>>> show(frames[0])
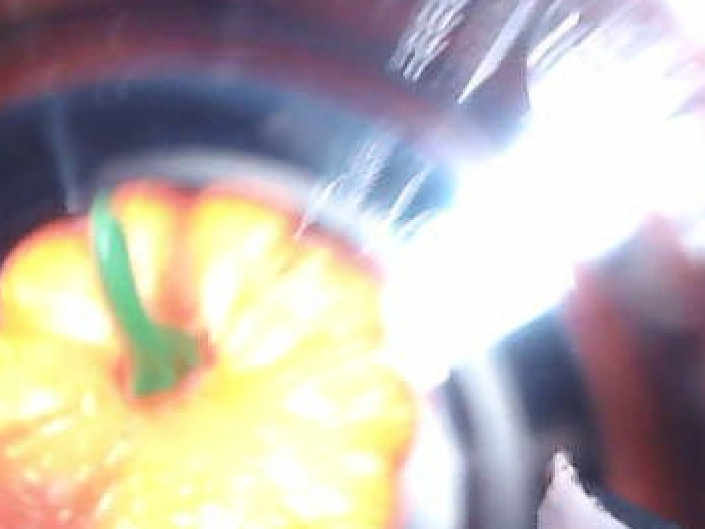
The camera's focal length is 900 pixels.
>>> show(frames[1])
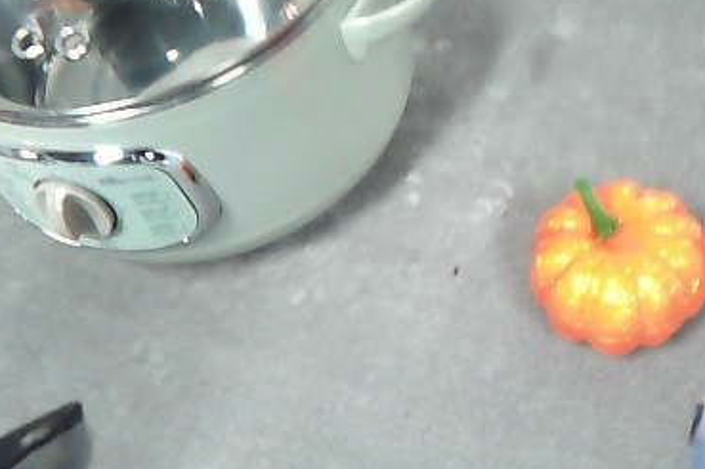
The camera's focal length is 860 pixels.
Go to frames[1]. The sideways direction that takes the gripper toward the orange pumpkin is right.
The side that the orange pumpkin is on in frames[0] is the left.
